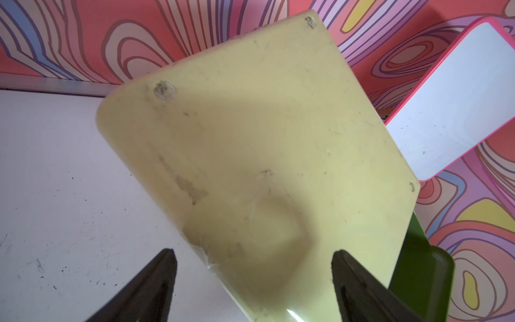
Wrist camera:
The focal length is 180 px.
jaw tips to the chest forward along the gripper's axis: 33 mm
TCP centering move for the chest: 4 mm right, then 43 mm up
